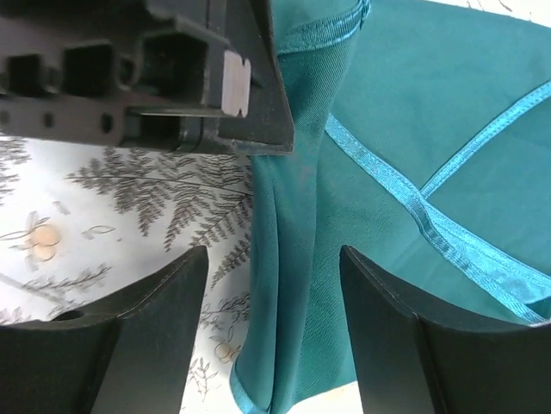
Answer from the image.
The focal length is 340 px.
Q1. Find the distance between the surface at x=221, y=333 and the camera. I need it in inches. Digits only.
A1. 7.2

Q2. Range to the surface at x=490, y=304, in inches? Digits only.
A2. 9.9

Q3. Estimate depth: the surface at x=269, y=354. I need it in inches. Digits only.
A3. 5.9

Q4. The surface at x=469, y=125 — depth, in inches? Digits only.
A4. 8.0

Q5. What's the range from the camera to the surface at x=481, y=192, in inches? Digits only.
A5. 8.7

